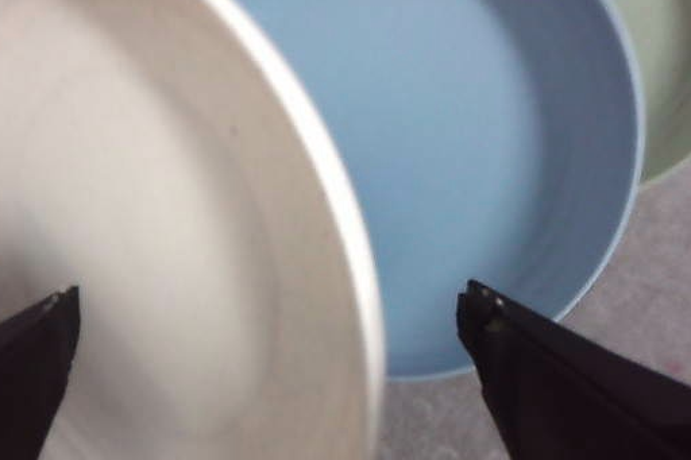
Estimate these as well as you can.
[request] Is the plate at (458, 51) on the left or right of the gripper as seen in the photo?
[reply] right
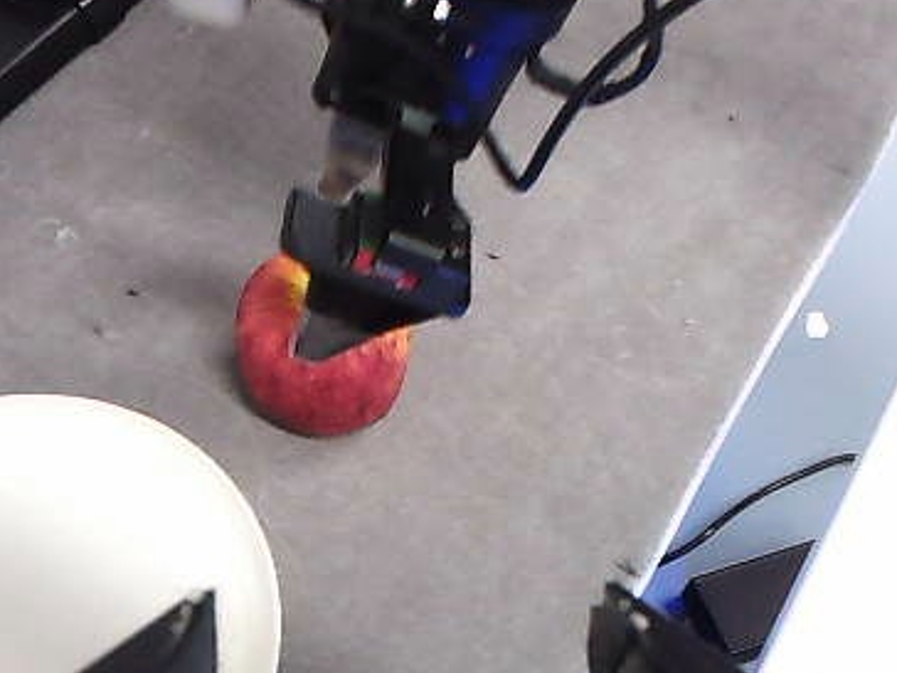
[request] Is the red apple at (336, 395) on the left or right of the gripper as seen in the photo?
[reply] left
